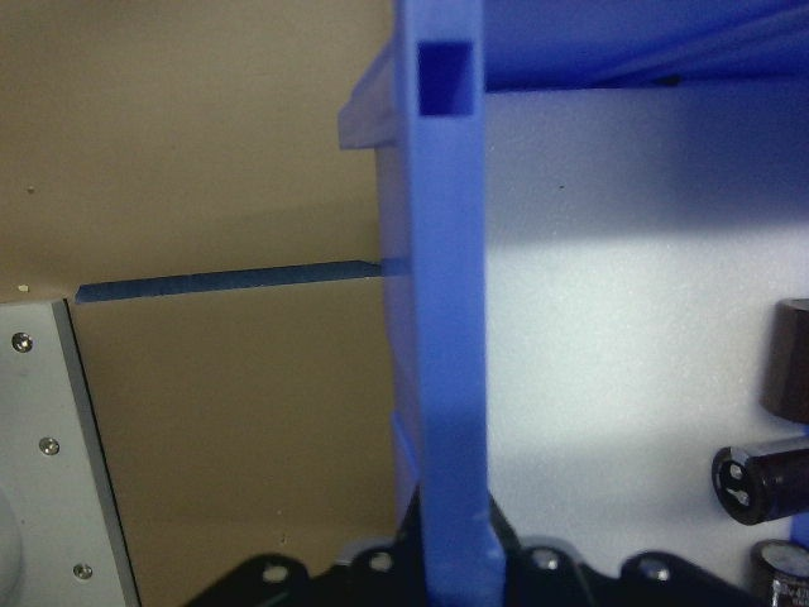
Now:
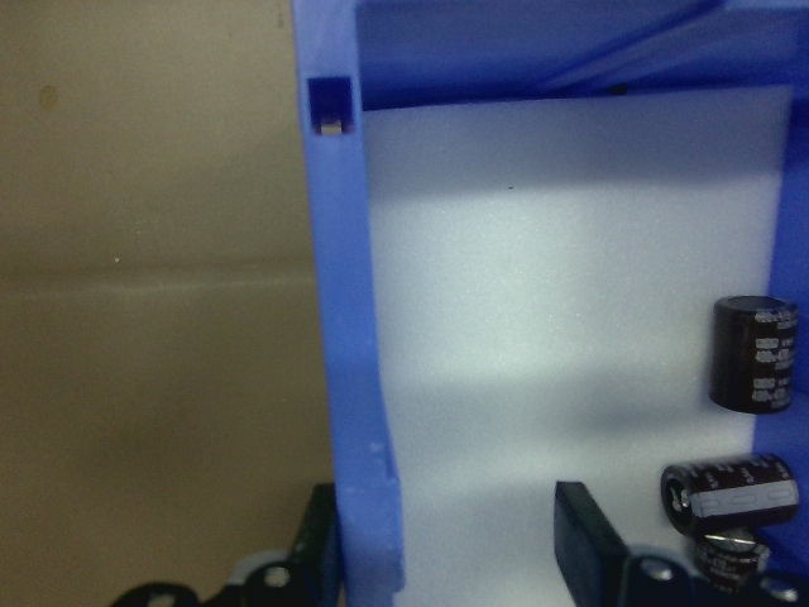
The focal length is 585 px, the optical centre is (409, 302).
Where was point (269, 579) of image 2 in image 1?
on the gripper
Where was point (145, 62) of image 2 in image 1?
out of view
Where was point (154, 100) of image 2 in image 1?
out of view
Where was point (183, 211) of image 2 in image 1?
out of view
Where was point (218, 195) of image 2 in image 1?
out of view
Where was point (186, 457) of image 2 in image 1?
out of view
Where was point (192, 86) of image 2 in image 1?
out of view
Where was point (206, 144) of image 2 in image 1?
out of view
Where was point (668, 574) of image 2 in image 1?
on the gripper
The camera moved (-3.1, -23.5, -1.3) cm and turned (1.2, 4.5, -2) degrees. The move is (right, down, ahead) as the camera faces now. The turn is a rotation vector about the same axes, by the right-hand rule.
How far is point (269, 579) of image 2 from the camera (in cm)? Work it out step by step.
In image 1: it moves with the camera, so can't triangulate
Estimated depth ~ 10.5 cm
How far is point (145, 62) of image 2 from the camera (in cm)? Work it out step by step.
In image 1: out of view, so can't triangulate
Estimated depth ~ 20.3 cm
